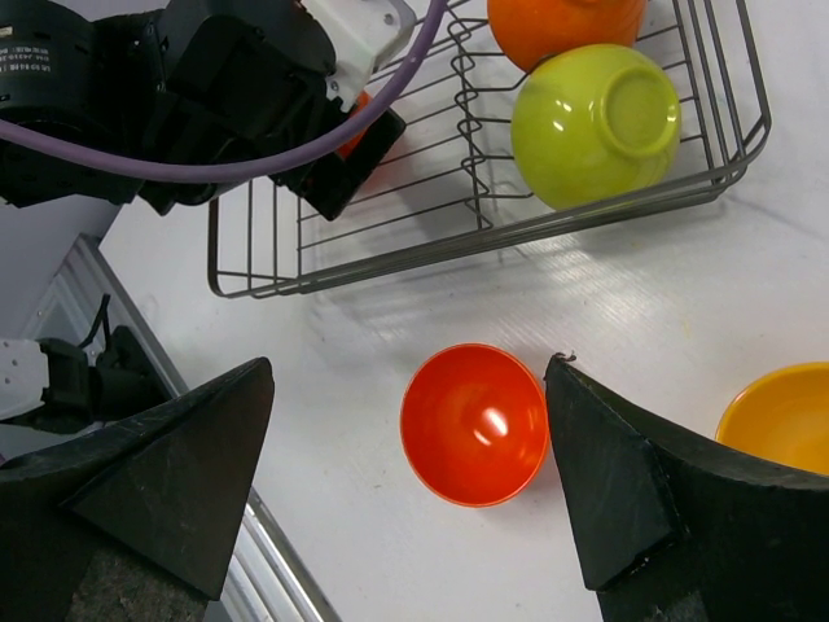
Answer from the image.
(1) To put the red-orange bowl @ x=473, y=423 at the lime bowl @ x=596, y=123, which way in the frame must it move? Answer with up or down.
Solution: up
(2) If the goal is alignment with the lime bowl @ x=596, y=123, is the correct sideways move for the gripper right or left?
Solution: right
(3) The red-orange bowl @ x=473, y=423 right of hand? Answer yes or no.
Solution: yes
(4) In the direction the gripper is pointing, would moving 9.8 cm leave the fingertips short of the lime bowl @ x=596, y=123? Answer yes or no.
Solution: yes
